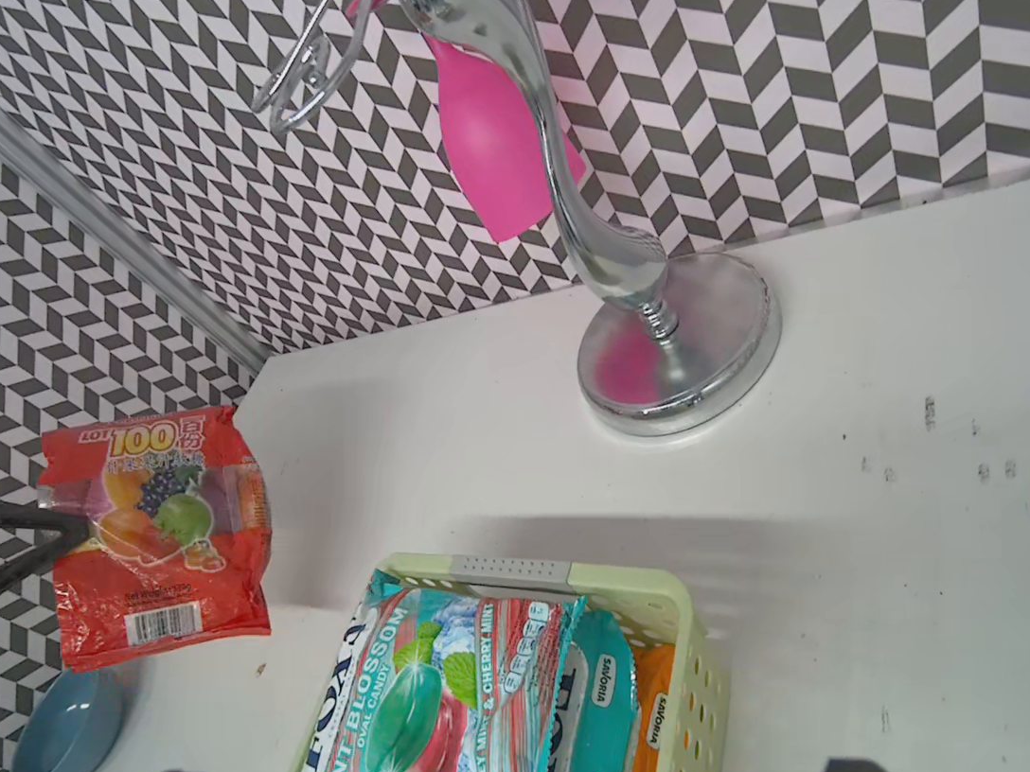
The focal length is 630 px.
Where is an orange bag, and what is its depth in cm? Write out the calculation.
Pixel: (157, 586)
Opposite edges: (142, 417), (174, 646)
Size in the image = √((174 − 142)² + (646 − 417)²) = 231 px
True size ≈ 16.5 cm
Distance = focal length × true size / size in the image = 630 × 16.5 / 231 = 45.0 cm
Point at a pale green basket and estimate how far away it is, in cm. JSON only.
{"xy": [644, 594], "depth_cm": 28.4}
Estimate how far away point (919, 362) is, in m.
0.348
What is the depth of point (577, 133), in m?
0.470
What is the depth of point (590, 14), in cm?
40.4
